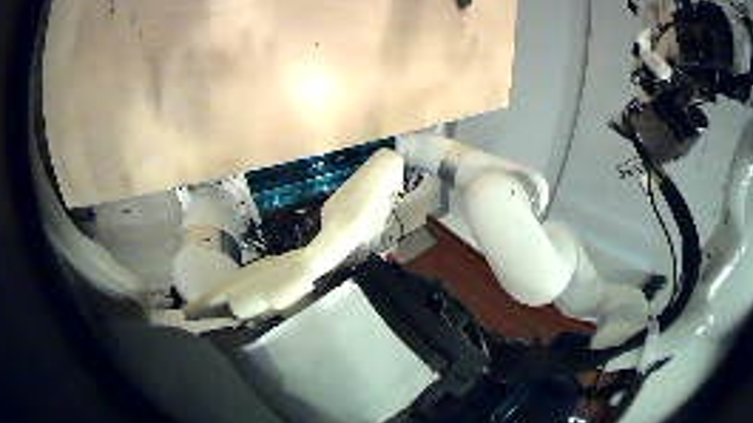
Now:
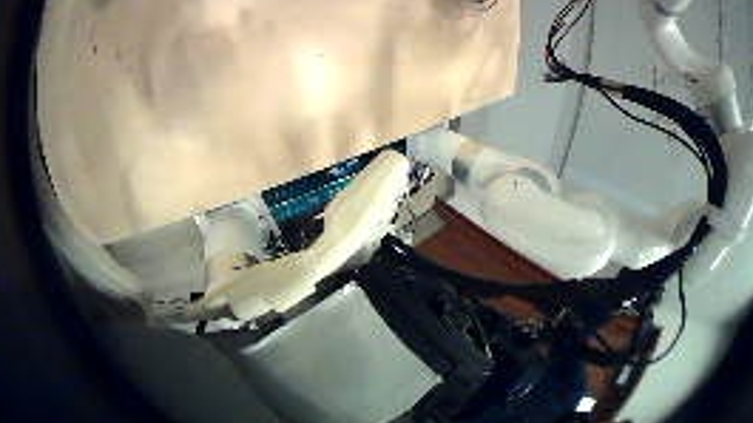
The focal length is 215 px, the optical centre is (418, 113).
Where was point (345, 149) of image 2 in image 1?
[336, 140]
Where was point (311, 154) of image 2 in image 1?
[302, 142]
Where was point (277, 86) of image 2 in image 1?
[273, 72]
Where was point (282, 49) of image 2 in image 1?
[282, 37]
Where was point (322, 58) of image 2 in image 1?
[318, 49]
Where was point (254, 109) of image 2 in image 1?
[250, 91]
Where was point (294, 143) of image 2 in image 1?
[287, 129]
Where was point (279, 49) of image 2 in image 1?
[279, 37]
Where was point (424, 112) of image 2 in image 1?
[414, 111]
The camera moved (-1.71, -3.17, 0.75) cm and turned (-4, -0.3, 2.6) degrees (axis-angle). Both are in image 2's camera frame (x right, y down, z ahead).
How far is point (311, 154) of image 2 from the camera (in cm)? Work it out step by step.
Match in image 1: (302, 142)
Lens distortion: too large to triangulate
Depth ~ 31.3 cm
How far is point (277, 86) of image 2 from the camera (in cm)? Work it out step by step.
Match in image 1: (273, 72)
Lens distortion: too large to triangulate
Depth ~ 25.5 cm
